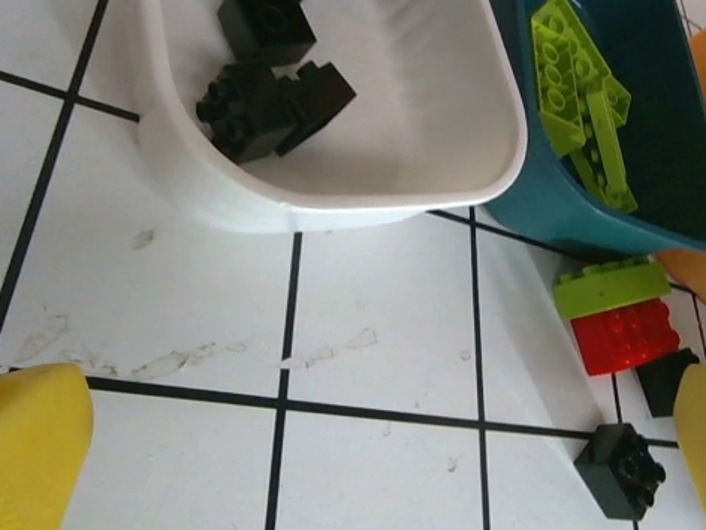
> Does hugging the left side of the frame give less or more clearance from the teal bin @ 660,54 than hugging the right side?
more
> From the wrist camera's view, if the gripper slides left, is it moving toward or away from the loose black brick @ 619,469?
away from
